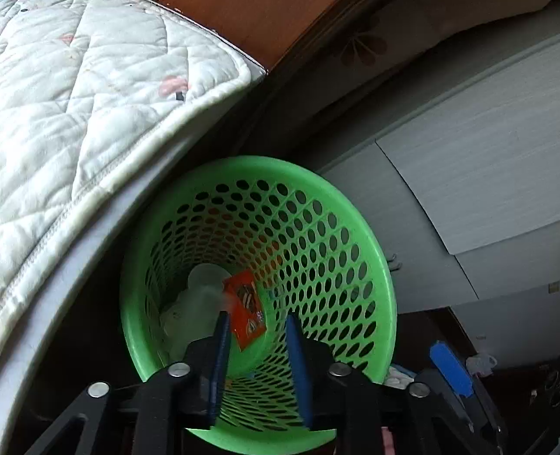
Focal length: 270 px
Question: Out of the green perforated basket at (348, 235) and the surface at (65, 215), which is closer in?
Answer: surface at (65, 215)

Question: Estimate how far from the lens the surface at (236, 176) is. (in millimeters) No need to be exact.
Answer: 252

Question: Is the surface at (272, 195) more distant from the camera than 200 mm? Write 1 for yes and 0 for no.
Answer: 1

Question: Along the viewing direction, how far away is the surface at (55, 183)? (in millimeters) No need to be exact.
Answer: 94

Question: Please report how much more distance separates the camera from the surface at (412, 186) than from the surface at (195, 242). (in millimeters) No need to be exact.
Answer: 181

Question: If I'm looking through this camera, how far away is the surface at (323, 85)? (in millimeters) No need to be exact.
Answer: 521

